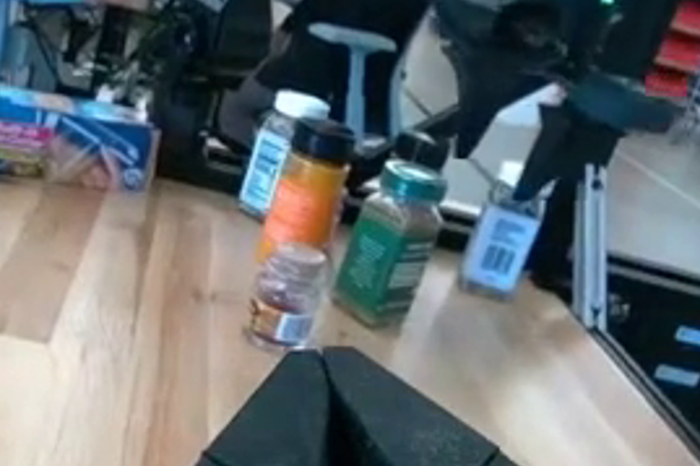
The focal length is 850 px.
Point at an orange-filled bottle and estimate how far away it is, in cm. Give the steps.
Pixel: (308, 201)
Endpoints: (276, 186), (340, 207)
Span in pixels = sqrt((340 - 276)^2 + (207 - 186)^2) = 67 px
True span: about 4.9 cm
Distance = focal length * true span / span in pixels = 850 * 4.9 / 67 = 62.2 cm
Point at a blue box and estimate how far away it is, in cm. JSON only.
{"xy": [1, 128], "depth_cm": 64.5}
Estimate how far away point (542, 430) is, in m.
0.506
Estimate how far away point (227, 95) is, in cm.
76.1
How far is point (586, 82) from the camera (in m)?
0.491
